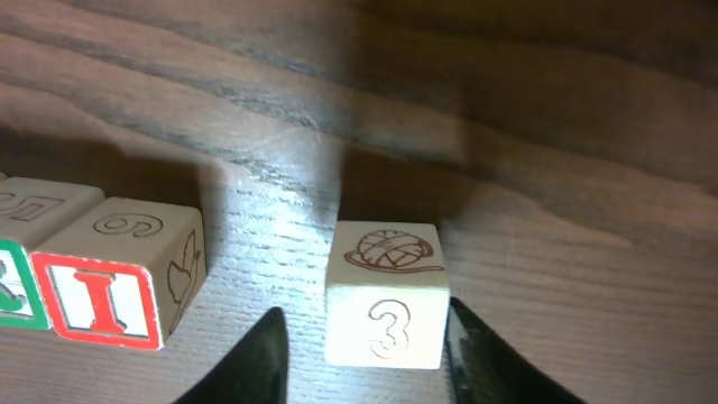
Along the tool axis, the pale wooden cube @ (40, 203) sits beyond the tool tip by 1.8 cm.
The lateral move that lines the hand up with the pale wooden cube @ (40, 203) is 8.8 cm left.
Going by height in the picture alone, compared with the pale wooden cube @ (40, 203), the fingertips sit lower.
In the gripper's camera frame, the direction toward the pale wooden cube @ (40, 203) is up.
